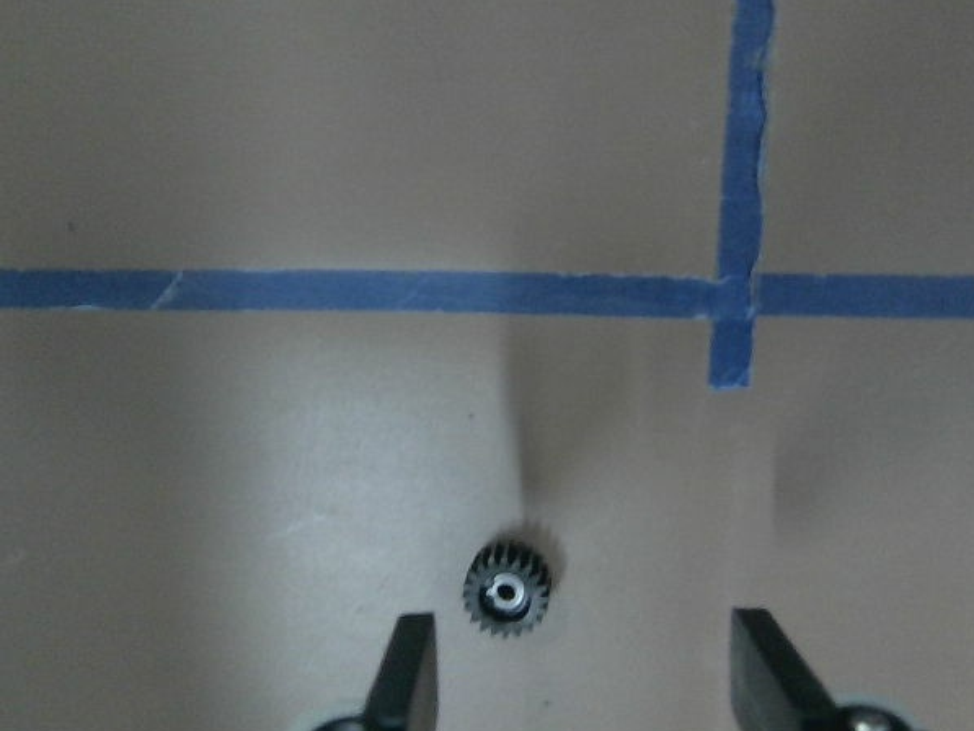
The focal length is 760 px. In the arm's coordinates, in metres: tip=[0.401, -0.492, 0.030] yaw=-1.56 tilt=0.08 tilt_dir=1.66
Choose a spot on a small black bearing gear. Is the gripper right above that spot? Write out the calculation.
Small black bearing gear: pixel (509, 578)
Going straight down, the gripper lands at: (582, 581)
Gap right in the picture ~ -0.018 m
Gap up in the picture ~ 0.003 m
Picture right, in the arm's axes = (cos(yaw), sin(yaw)) = (cos(-1.56), sin(-1.56)) = (0.011, -1.000)
Picture up, in the arm's axes = (-sin(yaw), cos(yaw)) = (1.000, 0.011)
Move = gap right * picture right + gap up * picture up = -0.018 * (0.011, -1.000) + 0.003 * (1.000, 0.011) = (0.003, 0.018) m
New position = tip + move = (0.401, -0.492) + (0.003, 0.018) = (0.404, -0.474) m
Length of the move = sqrt(0.003**2 + 0.018**2) = 0.018 m
Lined up (within 0.02 m)? 0.018 < 0.02, so yes
